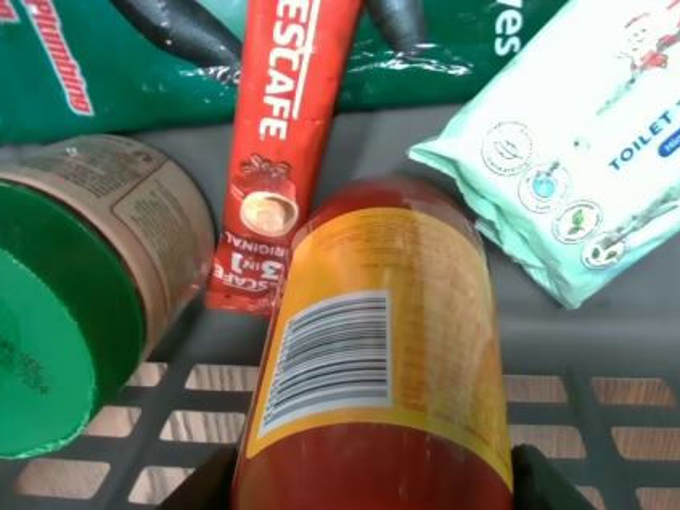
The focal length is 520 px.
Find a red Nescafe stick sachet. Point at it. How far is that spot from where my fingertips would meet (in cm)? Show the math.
Where the fingertips would meet: at (369, 475), depth ≈ 9.5 cm
Red Nescafe stick sachet: at (299, 34), depth ≈ 13.6 cm
Ahead = object depth - fingertip depth = 13.6 - 9.5 = 4.1 cm
Right of the fingertips ≈ -1.9 cm
Down from the fingertips ≈ -10.1 cm
Total distance = √(ahead² + right² + down²) = √(4.1² + (-1.9)² + (-10.1)²) = 11.1 cm
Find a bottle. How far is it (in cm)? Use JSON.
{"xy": [375, 473], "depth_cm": 6.8}
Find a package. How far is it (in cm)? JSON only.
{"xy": [639, 113], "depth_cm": 13.2}
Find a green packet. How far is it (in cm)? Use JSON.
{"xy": [13, 71], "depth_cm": 14.9}
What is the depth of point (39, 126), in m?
0.161
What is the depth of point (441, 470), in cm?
7.0
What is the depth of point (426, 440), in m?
0.072
